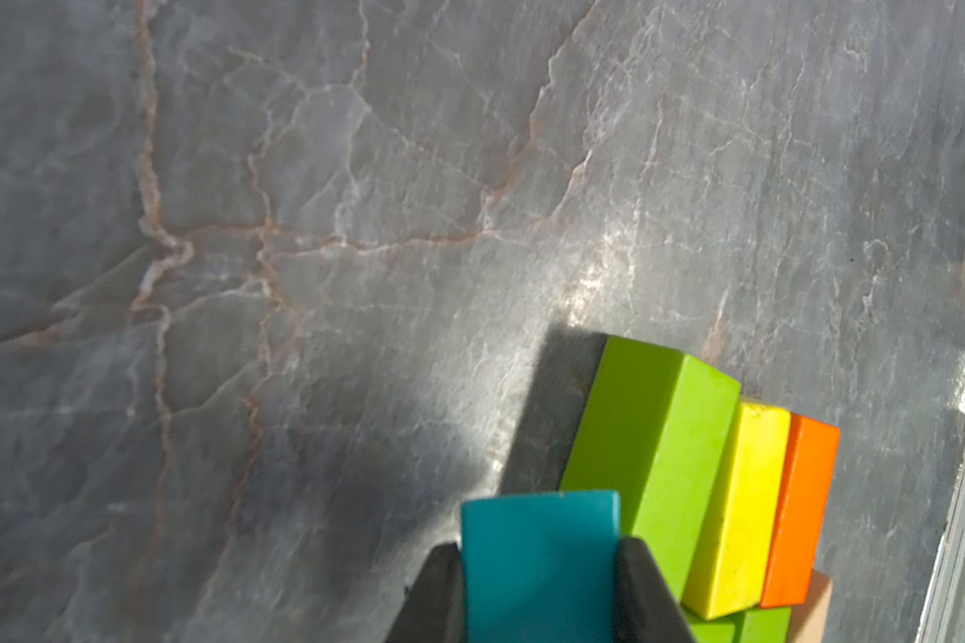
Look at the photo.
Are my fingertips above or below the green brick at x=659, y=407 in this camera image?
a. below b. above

a

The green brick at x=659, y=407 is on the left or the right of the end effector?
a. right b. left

a

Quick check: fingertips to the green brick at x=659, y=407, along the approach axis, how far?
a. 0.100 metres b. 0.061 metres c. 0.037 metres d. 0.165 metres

c

